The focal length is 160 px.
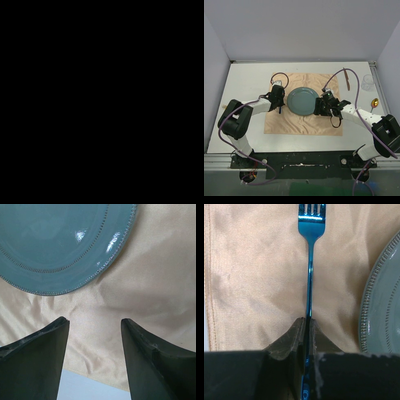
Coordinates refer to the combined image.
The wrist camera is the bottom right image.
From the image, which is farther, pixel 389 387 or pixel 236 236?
pixel 236 236

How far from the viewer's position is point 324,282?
0.480ft

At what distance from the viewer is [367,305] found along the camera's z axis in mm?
132

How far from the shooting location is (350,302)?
14.8 cm

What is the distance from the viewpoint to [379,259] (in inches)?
4.98

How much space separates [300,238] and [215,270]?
0.264 feet

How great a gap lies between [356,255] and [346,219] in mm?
33

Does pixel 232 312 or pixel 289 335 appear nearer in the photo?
pixel 289 335

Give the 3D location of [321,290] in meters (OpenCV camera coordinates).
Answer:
(0.018, -0.011, 0.147)

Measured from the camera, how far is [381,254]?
4.94 inches

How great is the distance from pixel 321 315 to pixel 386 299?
0.06 meters

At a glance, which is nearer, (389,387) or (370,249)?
(389,387)

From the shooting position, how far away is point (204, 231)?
0.14 metres

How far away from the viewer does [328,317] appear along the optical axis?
15.0 cm

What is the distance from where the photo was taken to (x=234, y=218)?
0.461ft

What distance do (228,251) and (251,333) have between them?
76 mm

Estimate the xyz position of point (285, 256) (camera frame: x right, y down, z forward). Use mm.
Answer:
(-15, -40, 144)

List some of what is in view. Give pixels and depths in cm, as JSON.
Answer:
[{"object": "cloth", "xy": [252, 278], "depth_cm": 14.6}, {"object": "blue fork", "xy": [310, 265], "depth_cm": 14.3}]
